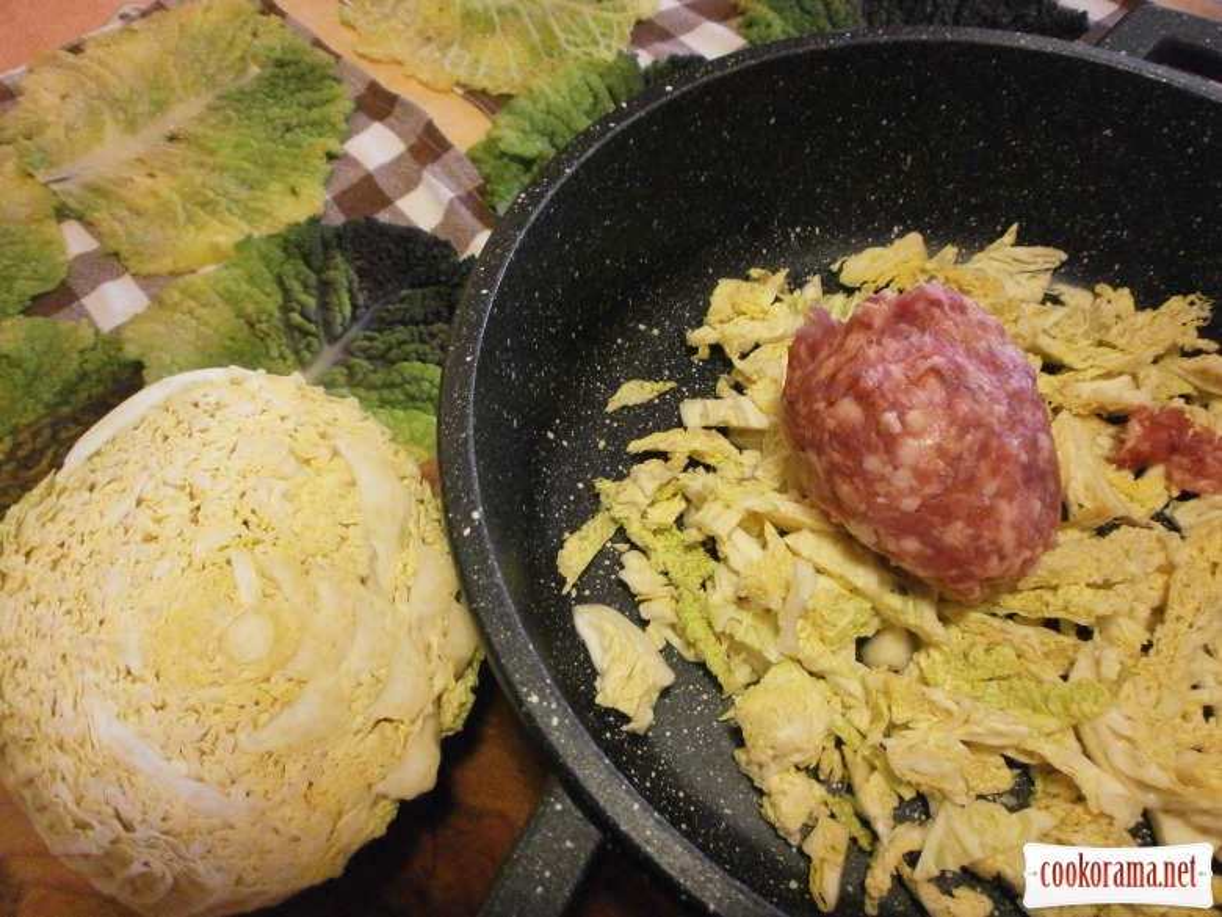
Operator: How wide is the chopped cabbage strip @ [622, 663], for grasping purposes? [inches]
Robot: 0.8 inches
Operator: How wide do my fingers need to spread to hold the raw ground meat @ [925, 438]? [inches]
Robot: 2.8 inches
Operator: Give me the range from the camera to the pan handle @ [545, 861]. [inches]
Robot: 12.3 inches
